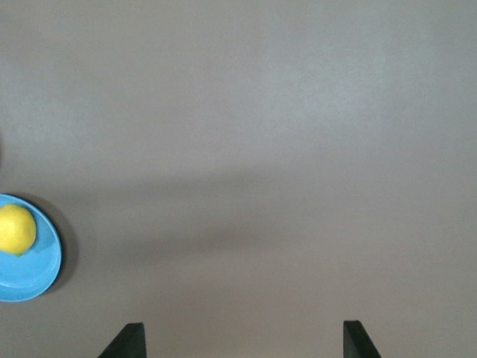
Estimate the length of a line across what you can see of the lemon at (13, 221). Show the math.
Physical span: about 7.6 cm
Edges: (4, 250), (19, 206)
Apparent span = sqrt((19 - 4)^2 + (250 - 206)^2) = 46 px
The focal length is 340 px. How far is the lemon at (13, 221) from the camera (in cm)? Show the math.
Depth = focal length * physical span / apparent span = 340 * 7.6 / 46 = 56.2 cm
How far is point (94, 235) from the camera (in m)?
0.596
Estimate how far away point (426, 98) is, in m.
0.540
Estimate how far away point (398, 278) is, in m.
0.602
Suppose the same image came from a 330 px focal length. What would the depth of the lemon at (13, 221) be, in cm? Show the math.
Depth = focal length * physical span / apparent span = 330 * 7.6 / 46 = 54.5 cm
